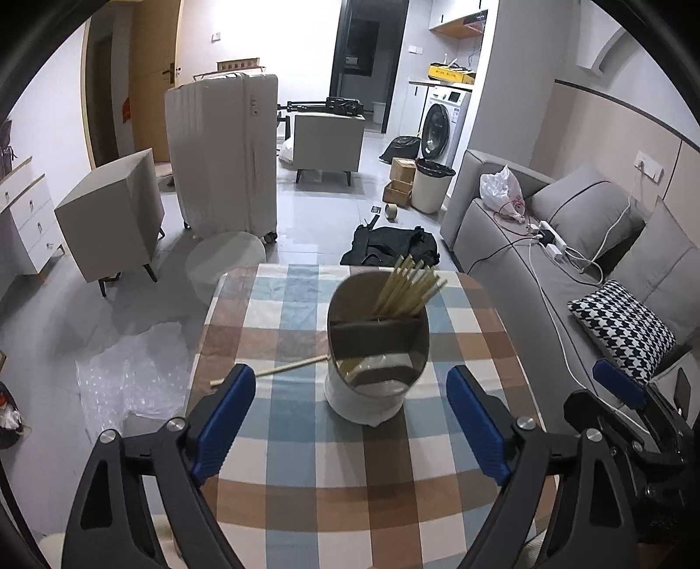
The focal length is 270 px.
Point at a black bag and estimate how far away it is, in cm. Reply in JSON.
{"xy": [375, 247], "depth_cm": 109.2}
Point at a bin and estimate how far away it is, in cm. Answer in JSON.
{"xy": [431, 182], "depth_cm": 138.5}
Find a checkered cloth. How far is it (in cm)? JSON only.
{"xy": [309, 489], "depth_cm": 27.2}
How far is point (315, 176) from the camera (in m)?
1.754
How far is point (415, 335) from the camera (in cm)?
30.0
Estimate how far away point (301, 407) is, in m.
0.350
